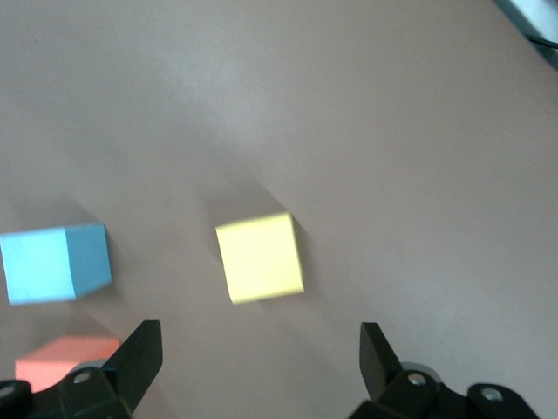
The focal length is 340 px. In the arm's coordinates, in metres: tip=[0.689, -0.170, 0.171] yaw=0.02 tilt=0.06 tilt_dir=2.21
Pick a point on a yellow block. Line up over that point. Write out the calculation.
Yellow block: at (258, 246)
Where the gripper would land: (274, 285)
Gap right in the picture ≈ -0.012 m
Gap up in the picture ≈ 0.032 m
Picture right, in the arm's axes = (cos(yaw), sin(yaw)) = (cos(0.02), sin(0.02)) = (1.000, 0.020)
Picture up, in the arm's axes = (-sin(yaw), cos(yaw)) = (-0.020, 1.000)
Move = gap right × picture right + gap up × picture up = -0.012 × (1.000, 0.020) + 0.032 × (-0.020, 1.000) = (-0.013, 0.032) m
Target = tip + move = (0.689, -0.170) + (-0.013, 0.032) = (0.676, -0.138) m
Length of the move = √((-0.013)² + 0.032²) = 0.035 m
Lined up before the move (within 0.02 m)? 0.035 ≥ 0.02, so no
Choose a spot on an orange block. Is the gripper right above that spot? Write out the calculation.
Orange block: at (45, 366)
Where the gripper would land: (274, 285)
Gap right in the picture ≈ -0.203 m
Gap up in the picture ≈ -0.072 m
Picture right, in the arm's axes = (cos(yaw), sin(yaw)) = (cos(0.02), sin(0.02)) = (1.000, 0.020)
Picture up, in the arm's axes = (-sin(yaw), cos(yaw)) = (-0.020, 1.000)
Move = gap right × picture right + gap up × picture up = -0.203 × (1.000, 0.020) + (-0.072) × (-0.020, 1.000) = (-0.202, -0.076) m
Target = tip + move = (0.689, -0.170) + (-0.202, -0.076) = (0.487, -0.246) m
Length of the move = √((-0.202)² + (-0.076)²) = 0.216 m
Lined up (within 0.02 m)? 0.216 ≥ 0.02, so no
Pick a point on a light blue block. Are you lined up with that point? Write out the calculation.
Light blue block: at (58, 264)
Where the gripper would land: (274, 285)
Gap right in the picture ≈ -0.187 m
Gap up in the picture ≈ 0.018 m
Picture right, in the arm's axes = (cos(yaw), sin(yaw)) = (cos(0.02), sin(0.02)) = (1.000, 0.020)
Picture up, in the arm's axes = (-sin(yaw), cos(yaw)) = (-0.020, 1.000)
Move = gap right × picture right + gap up × picture up = -0.187 × (1.000, 0.020) + 0.018 × (-0.020, 1.000) = (-0.187, 0.014) m
Target = tip + move = (0.689, -0.170) + (-0.187, 0.014) = (0.502, -0.156) m
Length of the move = √((-0.187)² + 0.014²) = 0.188 m
Lined up (within 0.02 m)? 0.188 ≥ 0.02, so no
